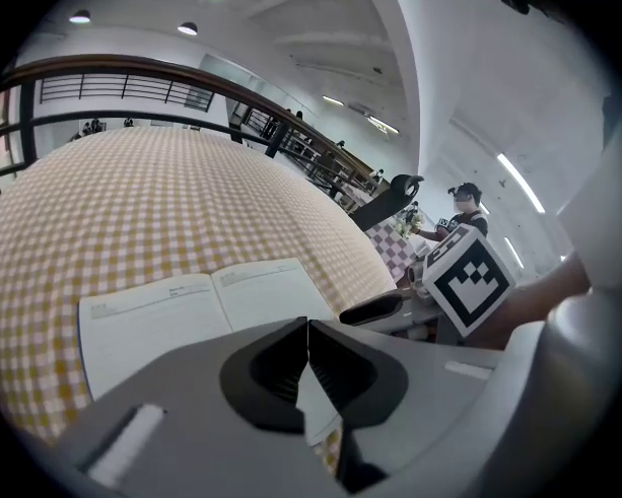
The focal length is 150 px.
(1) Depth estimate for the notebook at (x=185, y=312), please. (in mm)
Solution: ~119 mm.
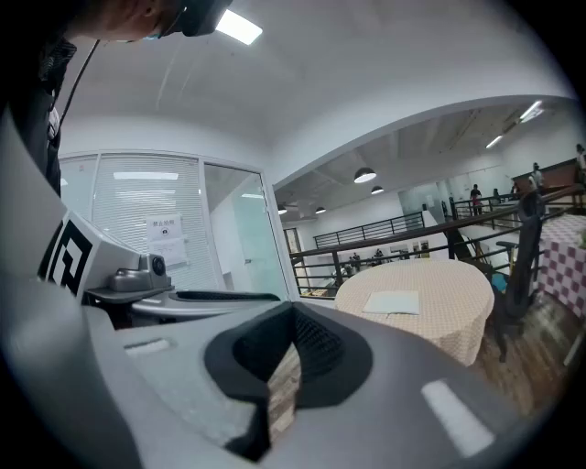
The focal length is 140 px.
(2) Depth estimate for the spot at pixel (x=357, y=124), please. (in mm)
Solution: ~1424 mm.
